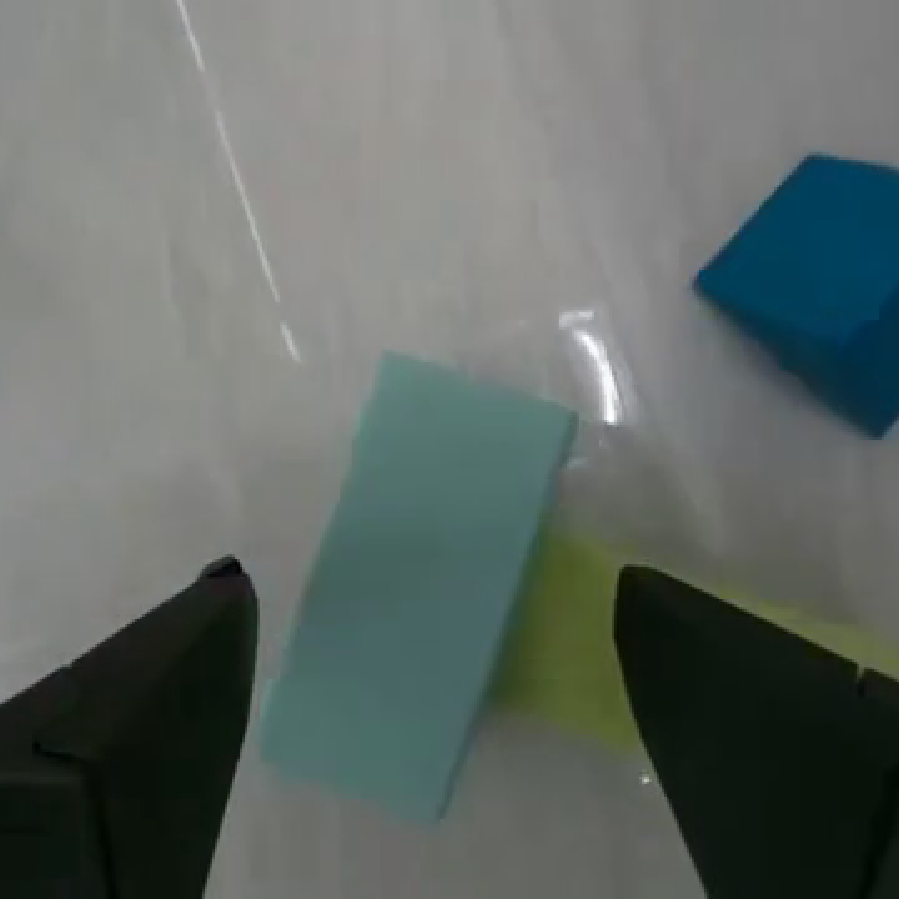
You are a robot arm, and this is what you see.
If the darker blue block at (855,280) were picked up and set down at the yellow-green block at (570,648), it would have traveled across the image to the left.
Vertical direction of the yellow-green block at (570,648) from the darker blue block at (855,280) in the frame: down
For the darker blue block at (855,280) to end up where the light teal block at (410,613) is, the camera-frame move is 6.6 centimeters to the left, 4.6 centimeters down and 1.1 centimeters back.
